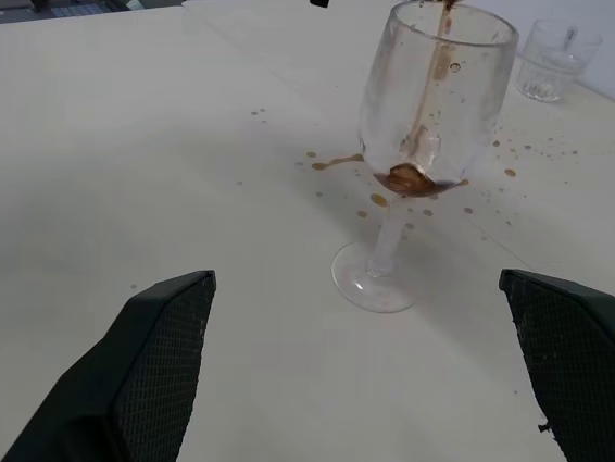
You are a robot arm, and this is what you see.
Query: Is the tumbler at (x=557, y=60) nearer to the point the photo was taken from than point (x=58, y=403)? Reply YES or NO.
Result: NO.
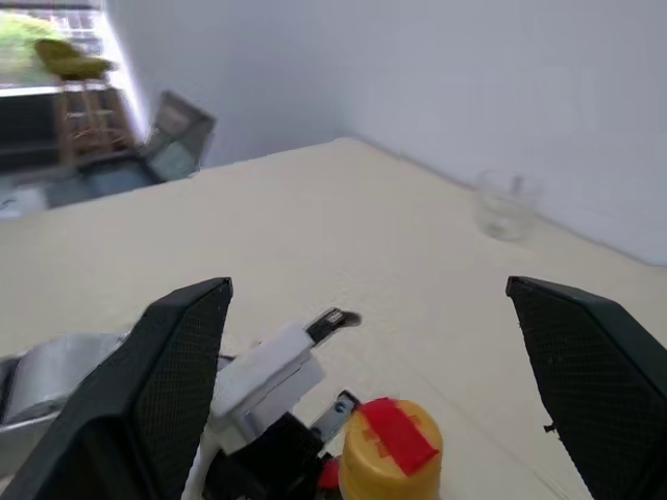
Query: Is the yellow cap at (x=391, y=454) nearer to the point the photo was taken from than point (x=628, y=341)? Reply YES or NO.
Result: NO.
